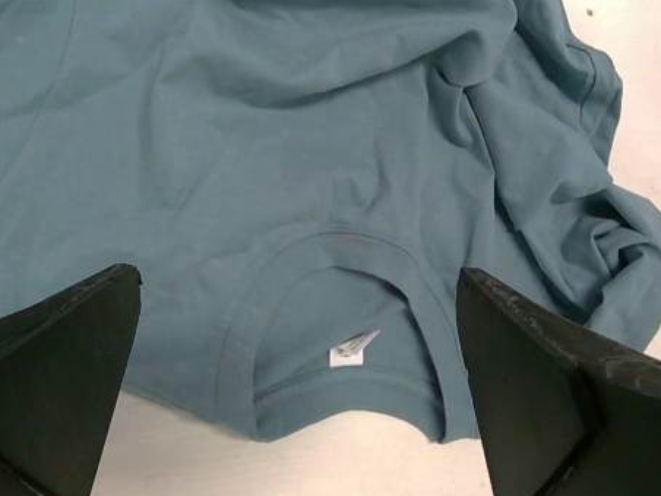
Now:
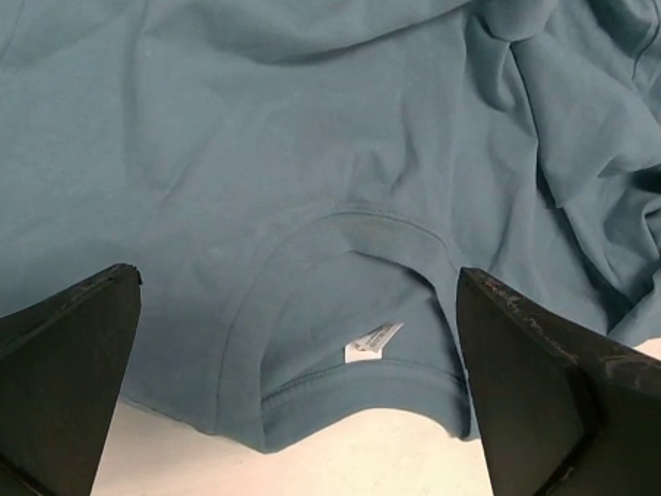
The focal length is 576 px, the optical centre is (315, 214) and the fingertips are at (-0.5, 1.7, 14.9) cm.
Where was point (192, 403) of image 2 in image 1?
[193, 394]
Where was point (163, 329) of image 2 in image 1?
[168, 330]
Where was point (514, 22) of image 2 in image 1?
[464, 70]
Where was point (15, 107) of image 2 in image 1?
[52, 140]
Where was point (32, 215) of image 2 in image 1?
[62, 229]
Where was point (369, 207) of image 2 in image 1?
[347, 226]
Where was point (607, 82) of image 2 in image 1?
[550, 121]
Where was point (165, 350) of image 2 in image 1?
[170, 348]
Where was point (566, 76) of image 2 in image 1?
[514, 116]
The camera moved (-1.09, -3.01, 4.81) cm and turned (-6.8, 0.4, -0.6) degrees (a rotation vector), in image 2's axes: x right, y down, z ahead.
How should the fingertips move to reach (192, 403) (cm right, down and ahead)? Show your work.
In image 1: (193, 394)
Lens distortion: small
Without the rotation = (193, 394) rotated by (6.8, -0.4, 0.6) degrees = (191, 320)
Shift in y = 320 − 403 = -83 px
Pixels from centre = 320 − 214 = 106 px
Depth = (focal length × move down − pixels from centre × move ahead) ÷ shift = (576 × (-3.01) − 106 × 4.81) ÷ (-83) = (-1733.76 − 509.86) ÷ (-83) = -2243.62 ÷ (-83) = 27.0 cm
Right of the camera = (x − centre x) × depth ÷ focal length = (192 − 315) × 27.0 ÷ 576 = -5.8 cm
Down from the camera = (y − centre y) × depth ÷ focal length = (403 − 214) × 27.0 ÷ 576 = 8.9 cm
Offset = (right, down, depth) − fingertips = (-5.8, 8.9, 27.0) − (-0.5, 1.7, 14.9) = (-5.3, 7.2, 12.1) cm
Is that point where the fingertips would close? no
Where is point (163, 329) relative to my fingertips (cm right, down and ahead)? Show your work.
In image 1: (168, 330)
Lens distortion: small
Without the rotation = (168, 330) rotated by (6.8, -0.4, 0.6) degrees = (165, 259)
Shift in y = 259 − 329 = -70 px
Pixels from centre = 259 − 214 = 45 px
Depth = (focal length × move down − pixels from centre × move ahead) ÷ shift = (576 × (-3.01) − 45 × 4.81) ÷ (-70) = (-1733.76 − 216.45) ÷ (-70) = -1950.21 ÷ (-70) = 27.9 cm
Right of the camera = (x − centre x) × depth ÷ focal length = (163 − 315) × 27.9 ÷ 576 = -7.4 cm
Down from the camera = (y − centre y) × depth ÷ focal length = (329 − 214) × 27.9 ÷ 576 = 5.6 cm
Offset = (right, down, depth) − fingertips = (-7.4, 5.6, 27.9) − (-0.5, 1.7, 14.9) = (-6.9, 3.9, 13.0) cm
Is that point where the fingertips would close? no
